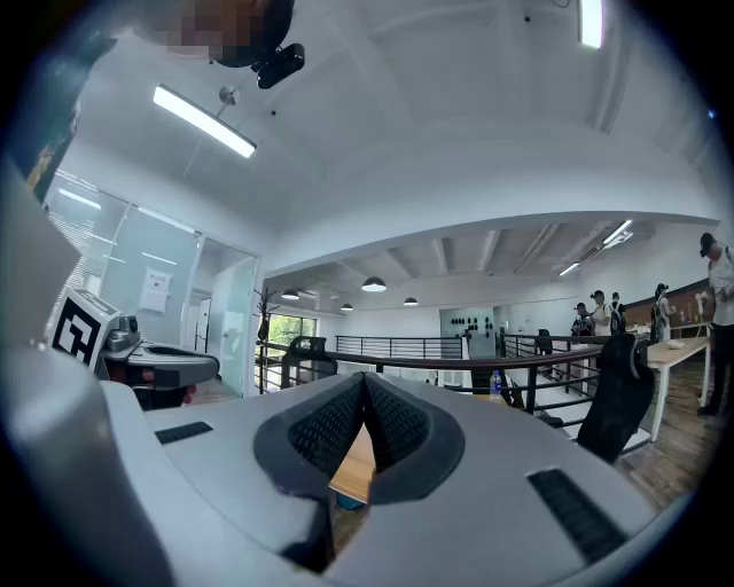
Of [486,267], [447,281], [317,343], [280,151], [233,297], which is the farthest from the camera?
[447,281]

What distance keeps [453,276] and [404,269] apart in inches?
78.26

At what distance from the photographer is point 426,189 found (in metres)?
1.666

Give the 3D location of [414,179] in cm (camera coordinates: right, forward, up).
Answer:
(52.7, 177.2, 127.6)

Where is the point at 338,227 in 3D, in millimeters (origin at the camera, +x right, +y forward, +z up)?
(-393, 2136, 795)

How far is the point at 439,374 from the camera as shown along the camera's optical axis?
538.6 centimetres

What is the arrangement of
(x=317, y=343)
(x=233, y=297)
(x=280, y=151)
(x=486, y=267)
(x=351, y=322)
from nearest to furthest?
1. (x=317, y=343)
2. (x=280, y=151)
3. (x=233, y=297)
4. (x=486, y=267)
5. (x=351, y=322)

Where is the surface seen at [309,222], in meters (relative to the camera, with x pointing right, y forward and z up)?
(-0.936, 2.497, 1.026)

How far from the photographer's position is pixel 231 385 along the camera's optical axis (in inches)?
90.38

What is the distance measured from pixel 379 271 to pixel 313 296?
8.706ft

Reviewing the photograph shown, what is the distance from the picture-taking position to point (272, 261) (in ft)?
8.943

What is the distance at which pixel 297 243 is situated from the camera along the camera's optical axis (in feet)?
8.190

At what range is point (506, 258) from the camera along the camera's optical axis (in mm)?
4745

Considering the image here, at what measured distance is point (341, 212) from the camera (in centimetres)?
219.4

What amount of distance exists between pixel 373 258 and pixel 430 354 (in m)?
4.299

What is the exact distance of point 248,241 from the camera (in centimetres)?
243.9

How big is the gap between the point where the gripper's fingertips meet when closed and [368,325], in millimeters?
7694

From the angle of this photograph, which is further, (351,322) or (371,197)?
(351,322)

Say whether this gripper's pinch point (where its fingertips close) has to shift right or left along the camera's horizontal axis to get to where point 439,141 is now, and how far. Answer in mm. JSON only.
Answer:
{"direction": "right", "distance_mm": 920}

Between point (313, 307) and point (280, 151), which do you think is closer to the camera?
point (280, 151)

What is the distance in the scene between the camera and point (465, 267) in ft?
19.511

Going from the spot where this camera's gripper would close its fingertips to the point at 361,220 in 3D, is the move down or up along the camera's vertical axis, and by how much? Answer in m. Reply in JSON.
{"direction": "up", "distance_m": 0.871}

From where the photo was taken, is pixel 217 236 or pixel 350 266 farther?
pixel 350 266

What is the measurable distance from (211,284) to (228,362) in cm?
223.4

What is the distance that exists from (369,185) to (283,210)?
1.929 m

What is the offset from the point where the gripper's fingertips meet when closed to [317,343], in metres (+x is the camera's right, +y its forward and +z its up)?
(-0.413, 1.210, -0.386)

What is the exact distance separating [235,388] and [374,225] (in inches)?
130.80
